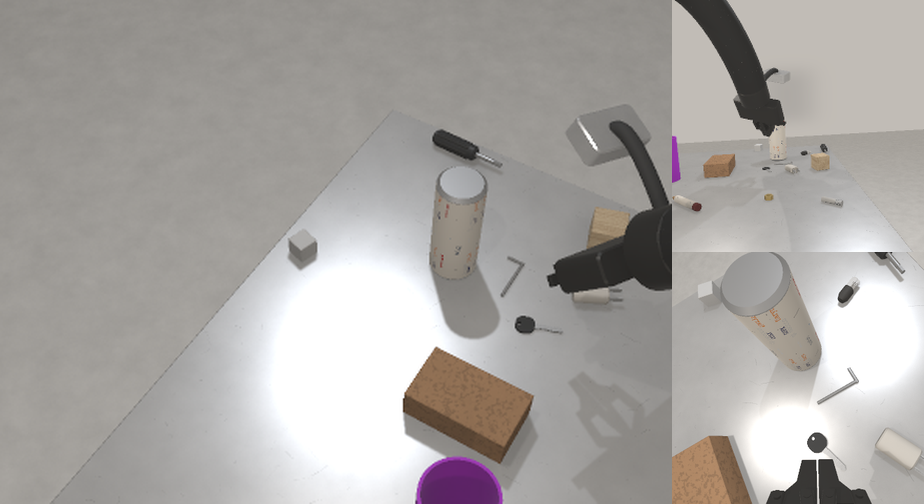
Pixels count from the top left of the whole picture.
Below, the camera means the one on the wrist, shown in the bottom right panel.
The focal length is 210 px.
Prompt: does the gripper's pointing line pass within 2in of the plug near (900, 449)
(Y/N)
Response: N

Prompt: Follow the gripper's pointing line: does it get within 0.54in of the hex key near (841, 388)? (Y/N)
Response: N

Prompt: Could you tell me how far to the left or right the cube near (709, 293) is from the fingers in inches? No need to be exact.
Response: left: 6

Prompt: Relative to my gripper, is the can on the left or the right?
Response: left

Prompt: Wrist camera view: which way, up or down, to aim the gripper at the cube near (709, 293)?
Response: up

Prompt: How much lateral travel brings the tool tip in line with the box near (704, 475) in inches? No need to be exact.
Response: left: 4

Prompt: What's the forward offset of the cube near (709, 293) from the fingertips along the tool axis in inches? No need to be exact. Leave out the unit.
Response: 9

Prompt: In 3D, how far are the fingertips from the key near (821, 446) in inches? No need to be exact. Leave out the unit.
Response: 4

